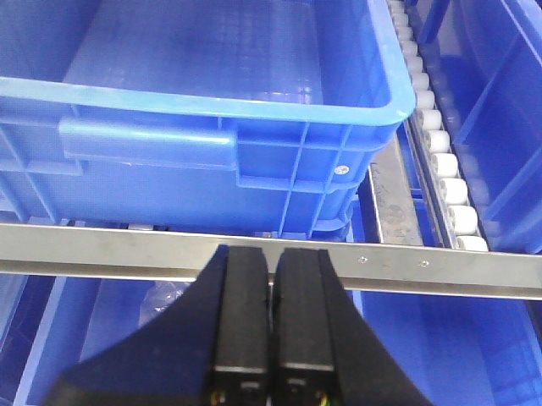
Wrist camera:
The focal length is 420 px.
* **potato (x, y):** Not in the image.
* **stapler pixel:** Not in frame.
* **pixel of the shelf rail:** <406, 266>
